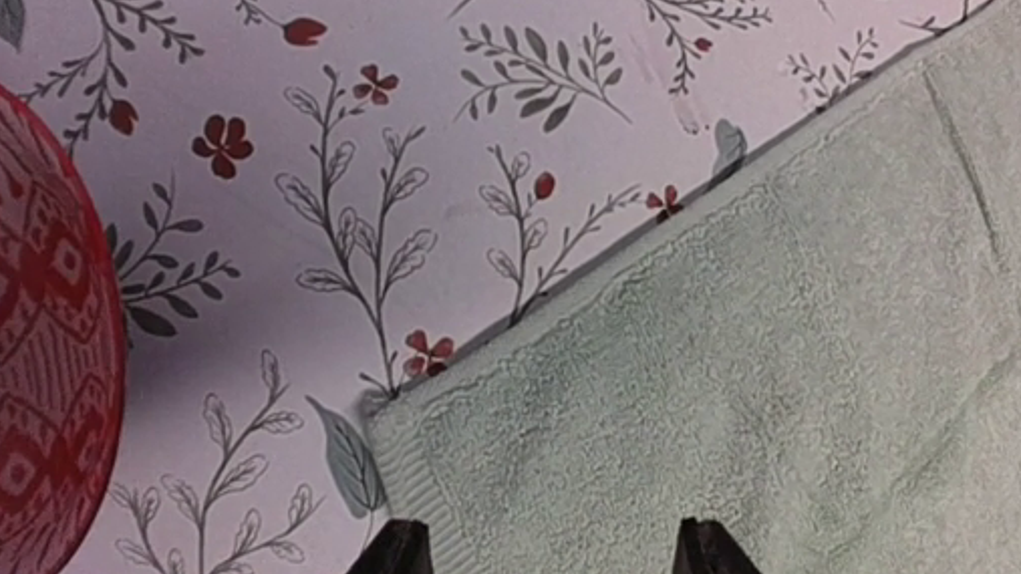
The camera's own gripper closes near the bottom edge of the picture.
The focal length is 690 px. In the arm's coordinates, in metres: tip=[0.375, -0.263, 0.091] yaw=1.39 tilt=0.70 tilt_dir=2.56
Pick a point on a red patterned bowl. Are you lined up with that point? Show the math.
Red patterned bowl: at (19, 325)
Where the gripper would land if lowered vertically: (453, 454)
Gap right in the picture ≈ -0.118 m
Gap up in the picture ≈ 0.028 m
Picture right, in the arm's axes = (cos(yaw), sin(yaw)) = (cos(1.39), sin(1.39)) = (0.180, 0.984)
Picture up, in the arm's axes = (-sin(yaw), cos(yaw)) = (-0.984, 0.180)
Move = gap right × picture right + gap up × picture up = -0.118 × (0.180, 0.984) + 0.028 × (-0.984, 0.180) = (-0.049, -0.111) m
Goal = tip + move = (0.375, -0.263) + (-0.049, -0.111) = (0.326, -0.374) m
Length of the move = √((-0.049)² + (-0.111)²) = 0.121 m
Lined up (within 0.02 m)? 0.121 ≥ 0.02, so no
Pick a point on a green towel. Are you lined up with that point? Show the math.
Green towel: at (883, 359)
Where the gripper would land if lowered vertically: (453, 454)
Gap right in the picture ≈ 0.152 m
Gap up in the picture ≈ 0.019 m
Picture right, in the arm's axes = (cos(yaw), sin(yaw)) = (cos(1.39), sin(1.39)) = (0.180, 0.984)
Picture up, in the arm's axes = (-sin(yaw), cos(yaw)) = (-0.984, 0.180)
Move = gap right × picture right + gap up × picture up = 0.152 × (0.180, 0.984) + 0.019 × (-0.984, 0.180) = (0.009, 0.153) m
Goal = tip + move = (0.375, -0.263) + (0.009, 0.153) = (0.384, -0.110) m
Length of the move = √(0.009² + 0.153²) = 0.153 m
Lined up (within 0.02 m)? 0.153 ≥ 0.02, so no
